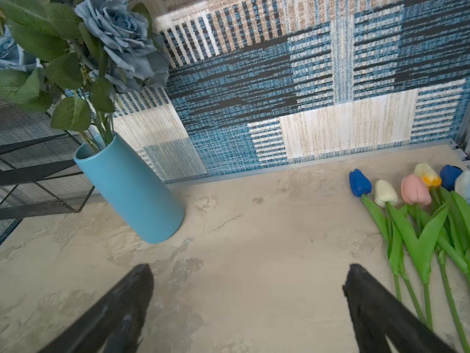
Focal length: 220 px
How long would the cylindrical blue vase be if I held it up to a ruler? About 209 mm, I think.
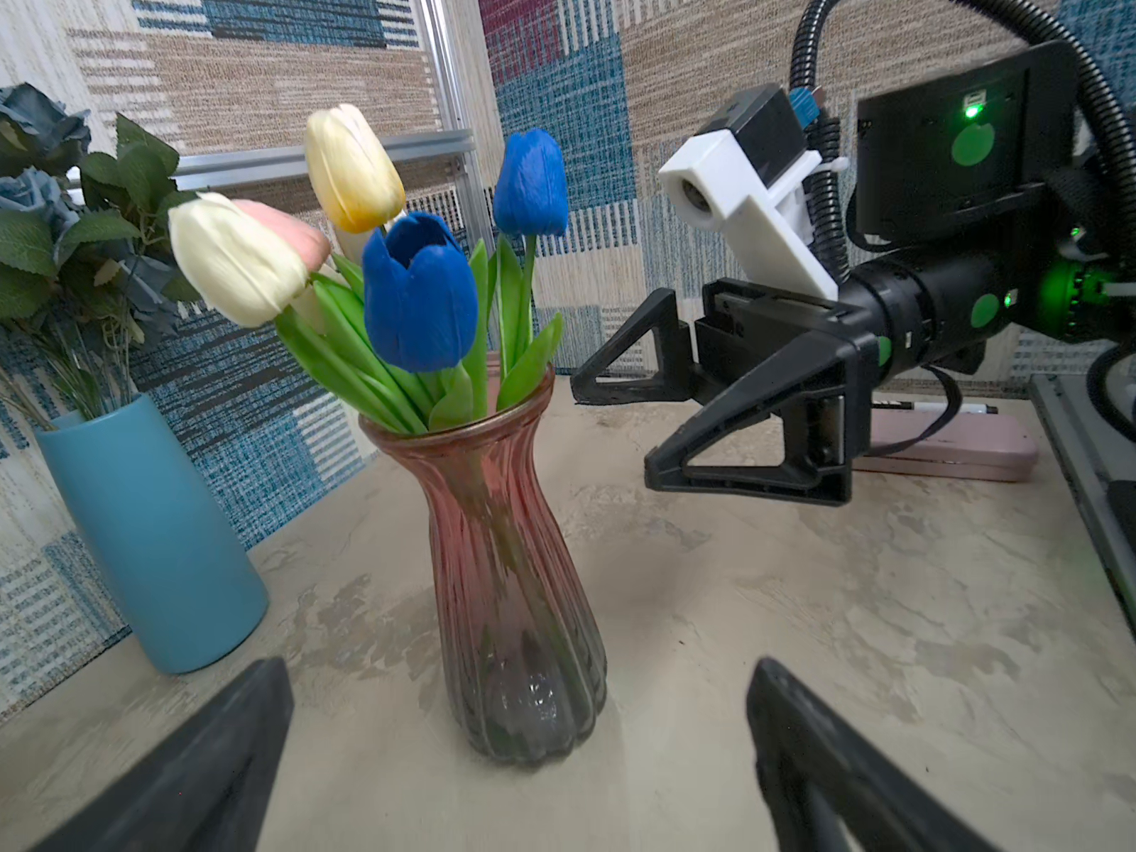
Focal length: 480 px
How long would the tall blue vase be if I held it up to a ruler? About 210 mm, I think.
